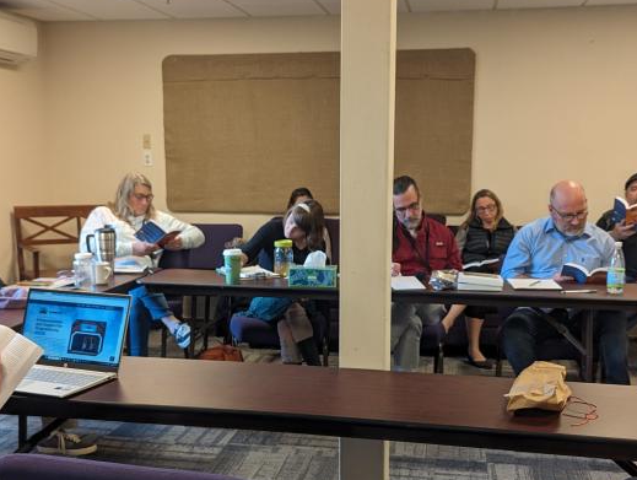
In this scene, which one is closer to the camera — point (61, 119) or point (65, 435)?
point (65, 435)

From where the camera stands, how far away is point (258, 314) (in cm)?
401

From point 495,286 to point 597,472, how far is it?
974 mm

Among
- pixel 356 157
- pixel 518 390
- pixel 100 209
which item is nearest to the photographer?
pixel 518 390

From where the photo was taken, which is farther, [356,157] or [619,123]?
[619,123]

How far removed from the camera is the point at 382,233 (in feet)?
6.82

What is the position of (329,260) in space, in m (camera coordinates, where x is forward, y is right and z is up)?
(4.60, 0.07, -0.14)

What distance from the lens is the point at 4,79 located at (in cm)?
590

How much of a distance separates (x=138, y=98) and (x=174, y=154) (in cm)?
59

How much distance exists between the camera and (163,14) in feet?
19.6

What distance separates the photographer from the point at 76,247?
646 cm

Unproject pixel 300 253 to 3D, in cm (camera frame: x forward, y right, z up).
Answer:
(430, -11, -9)

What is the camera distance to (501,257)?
17.2 feet

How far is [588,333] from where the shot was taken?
11.1 feet

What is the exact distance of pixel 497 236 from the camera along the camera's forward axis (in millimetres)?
5336

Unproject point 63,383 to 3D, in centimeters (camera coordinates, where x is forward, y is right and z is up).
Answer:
(193, -69, -39)

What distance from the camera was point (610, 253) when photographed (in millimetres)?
3989

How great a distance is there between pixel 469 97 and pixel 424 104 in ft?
1.16

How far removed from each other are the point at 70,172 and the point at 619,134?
4.59 m

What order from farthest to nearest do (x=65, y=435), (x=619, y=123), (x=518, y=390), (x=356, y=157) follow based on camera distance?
(x=619, y=123) > (x=65, y=435) > (x=356, y=157) > (x=518, y=390)

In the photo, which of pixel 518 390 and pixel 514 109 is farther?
pixel 514 109

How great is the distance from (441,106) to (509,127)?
563 millimetres

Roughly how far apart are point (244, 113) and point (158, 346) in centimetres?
217
